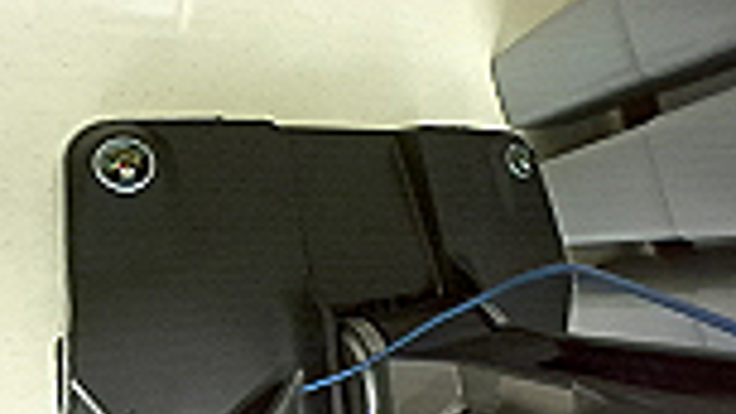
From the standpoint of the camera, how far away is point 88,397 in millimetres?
377

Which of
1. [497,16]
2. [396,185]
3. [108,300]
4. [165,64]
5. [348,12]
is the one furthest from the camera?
[497,16]

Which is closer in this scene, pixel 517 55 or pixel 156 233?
pixel 156 233

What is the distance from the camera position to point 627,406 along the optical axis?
0.732 ft

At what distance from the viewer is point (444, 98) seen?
102.8cm

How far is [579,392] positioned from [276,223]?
328mm

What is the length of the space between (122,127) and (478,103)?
0.841 m

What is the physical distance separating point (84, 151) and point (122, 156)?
33 mm

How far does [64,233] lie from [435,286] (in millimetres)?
415

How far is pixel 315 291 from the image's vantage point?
18.40 inches

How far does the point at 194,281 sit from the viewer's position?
1.424 ft

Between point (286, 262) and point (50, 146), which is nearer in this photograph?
point (286, 262)

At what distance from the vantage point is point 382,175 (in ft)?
2.000

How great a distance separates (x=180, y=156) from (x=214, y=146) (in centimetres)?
3.6

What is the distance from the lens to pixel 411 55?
3.290ft

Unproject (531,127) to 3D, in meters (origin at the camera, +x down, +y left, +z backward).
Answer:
(-0.198, -0.407, -1.088)

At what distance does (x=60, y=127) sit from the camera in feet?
2.152

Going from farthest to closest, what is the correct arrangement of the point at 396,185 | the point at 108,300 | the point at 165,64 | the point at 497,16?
the point at 497,16
the point at 165,64
the point at 396,185
the point at 108,300

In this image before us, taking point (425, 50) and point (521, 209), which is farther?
point (425, 50)

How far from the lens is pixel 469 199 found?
0.615 m

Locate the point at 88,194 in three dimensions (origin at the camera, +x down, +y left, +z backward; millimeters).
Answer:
(-11, 263, -410)

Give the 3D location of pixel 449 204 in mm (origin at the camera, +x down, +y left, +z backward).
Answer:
(-3, -111, -595)

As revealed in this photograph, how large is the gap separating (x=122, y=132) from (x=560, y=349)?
1.459 ft
